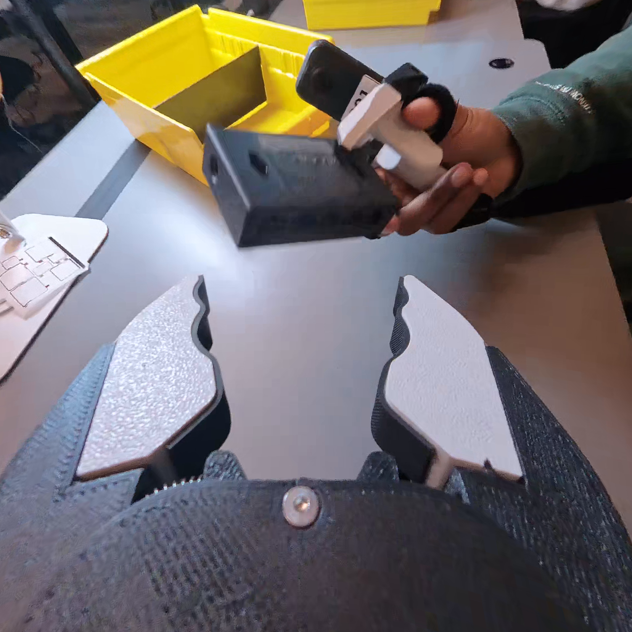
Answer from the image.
more distant of the spot at pixel x=540, y=134 / the spot at pixel x=515, y=228 ... The spot at pixel x=515, y=228.
est. distance the spot at pixel x=440, y=178 to the spot at pixel x=541, y=443 ... 8 inches.
the spot at pixel x=440, y=178 depth estimate ... 9 inches.
the spot at pixel x=541, y=443 camera distance ... 3 inches.
camera-to-spot at pixel x=246, y=50 distance ... 17 inches.
depth at the spot at pixel x=11, y=129 ... 62 inches.
the spot at pixel x=112, y=173 distance from lens ... 17 inches.
